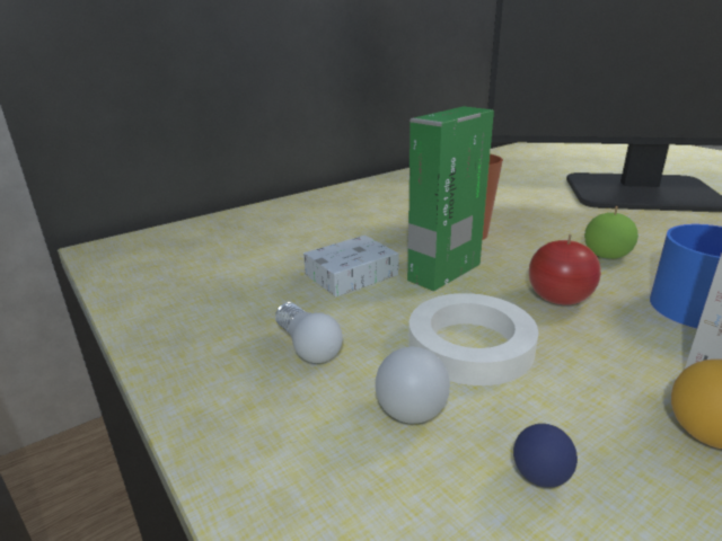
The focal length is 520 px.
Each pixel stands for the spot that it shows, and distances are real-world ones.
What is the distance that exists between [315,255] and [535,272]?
24.4 cm

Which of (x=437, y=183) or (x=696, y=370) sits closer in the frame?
(x=696, y=370)

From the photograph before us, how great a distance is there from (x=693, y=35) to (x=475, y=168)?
463mm

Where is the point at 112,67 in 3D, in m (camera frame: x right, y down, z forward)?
(-0.335, -0.274, 0.694)

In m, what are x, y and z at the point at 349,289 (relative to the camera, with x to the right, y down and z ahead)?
(-0.013, 0.021, 0.579)

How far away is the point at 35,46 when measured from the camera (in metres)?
0.638

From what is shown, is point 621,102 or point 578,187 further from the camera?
point 578,187

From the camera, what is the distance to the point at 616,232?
609mm

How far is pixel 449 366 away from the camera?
0.432 m

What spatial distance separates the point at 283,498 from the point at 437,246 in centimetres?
30.9

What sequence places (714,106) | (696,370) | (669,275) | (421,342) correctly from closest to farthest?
(696,370), (421,342), (669,275), (714,106)

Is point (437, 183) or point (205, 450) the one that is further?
point (437, 183)

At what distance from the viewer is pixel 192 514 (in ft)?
1.073

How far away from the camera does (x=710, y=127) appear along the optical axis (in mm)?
796

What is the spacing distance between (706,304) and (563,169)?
25.43 inches

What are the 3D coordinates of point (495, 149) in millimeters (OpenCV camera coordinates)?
(302, -272, 1155)

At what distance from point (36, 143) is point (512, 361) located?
2.132 ft

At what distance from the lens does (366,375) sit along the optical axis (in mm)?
447

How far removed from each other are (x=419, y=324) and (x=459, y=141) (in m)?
0.193

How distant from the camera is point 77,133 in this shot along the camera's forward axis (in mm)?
697

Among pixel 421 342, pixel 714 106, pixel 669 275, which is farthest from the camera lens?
pixel 714 106

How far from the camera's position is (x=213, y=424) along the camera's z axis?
399 millimetres

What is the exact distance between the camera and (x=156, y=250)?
2.291ft
